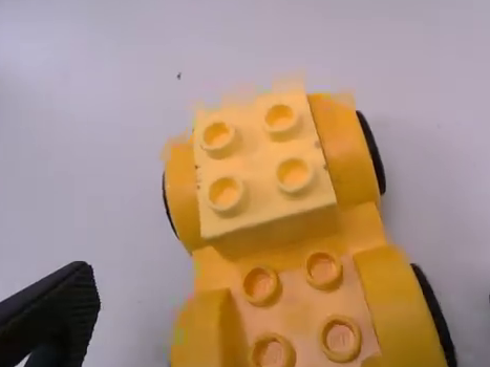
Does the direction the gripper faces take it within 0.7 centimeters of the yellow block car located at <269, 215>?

Nope.

